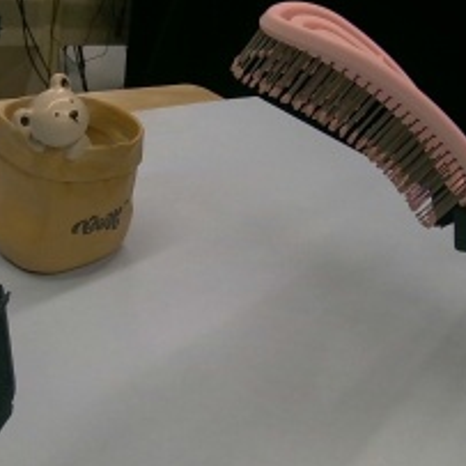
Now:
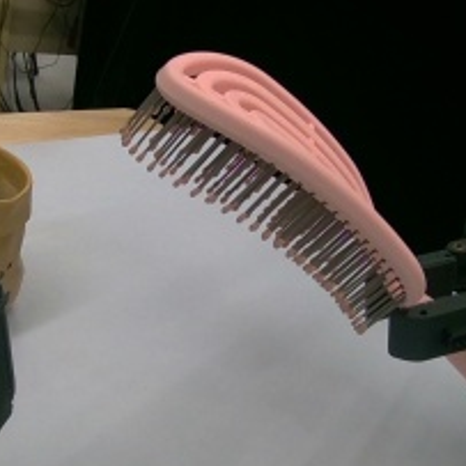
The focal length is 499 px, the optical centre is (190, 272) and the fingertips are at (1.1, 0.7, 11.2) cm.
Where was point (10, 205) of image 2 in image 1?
[129, 148]
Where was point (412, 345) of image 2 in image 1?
out of view
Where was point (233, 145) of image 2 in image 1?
[325, 68]
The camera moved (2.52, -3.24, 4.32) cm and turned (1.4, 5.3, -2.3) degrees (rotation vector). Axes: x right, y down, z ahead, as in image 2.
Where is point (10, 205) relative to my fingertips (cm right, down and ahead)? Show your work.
In image 1: (129, 148)
Lens distortion: small
Without the rotation = (129, 148) rotated by (-1.4, -5.3, 2.3) degrees = (87, 156)
Disparity in x = 87 − 10 = 77 px
Pixels from centre = 87 − 190 = -103 px
Depth = (focal length × move right − pixels from centre × move ahead) / disparity = (499 × 2.52 − (-103) × 4.32) / 77 = (1257.48 − (-444.96)) / 77 = 1702.44 / 77 = 22.1 cm
Right of the camera = (x − centre x) × depth / focal length = (10 − 190) × 22.1 / 499 = -8.0 cm
Down from the camera = (y − centre y) × depth / focal length = (205 − 272) × 22.1 / 499 = -3.0 cm
Offset = (right, down, depth) − fingertips = (-8.0, -3.0, 22.1) − (1.1, 0.7, 11.2) = (-9.1, -3.7, 10.9) cm
Between the fingers? no
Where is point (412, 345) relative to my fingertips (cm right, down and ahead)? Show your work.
In image 1: out of view, so can't triangulate
Estimated depth ≈ 18.7 cm
Right of the camera = (x − centre x) × depth / focal length = (412 − 190) × 18.7 / 499 = 8.3 cm
Down from the camera = (y − centre y) × depth / focal length = (345 − 272) × 18.7 / 499 = 2.7 cm
Offset = (right, down, depth) − fingertips = (8.3, 2.7, 18.7) − (1.1, 0.7, 11.2) = (7.2, 2.0, 7.5) cm
Between the fingers? no
